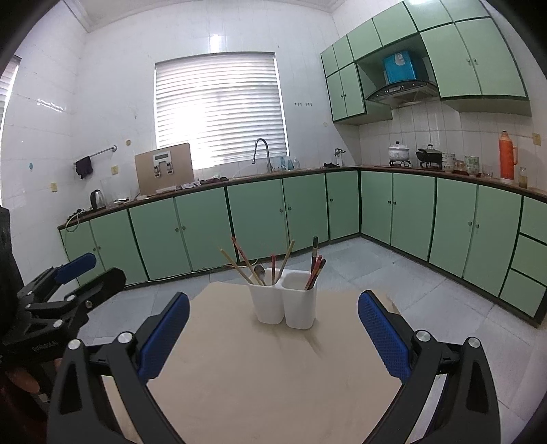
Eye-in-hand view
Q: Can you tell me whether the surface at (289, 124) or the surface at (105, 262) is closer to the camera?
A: The surface at (105, 262)
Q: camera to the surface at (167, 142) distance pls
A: 1.87 m
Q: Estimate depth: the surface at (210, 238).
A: 1.75 m
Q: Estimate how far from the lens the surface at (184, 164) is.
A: 1.71 m
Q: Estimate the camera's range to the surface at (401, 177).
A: 1.51 m
